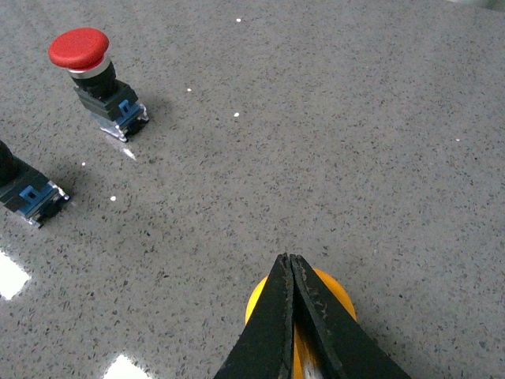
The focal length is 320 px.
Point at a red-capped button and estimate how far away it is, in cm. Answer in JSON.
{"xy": [80, 49], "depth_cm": 19.7}
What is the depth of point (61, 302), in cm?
19.2
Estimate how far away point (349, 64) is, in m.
0.293
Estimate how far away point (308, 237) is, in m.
0.208
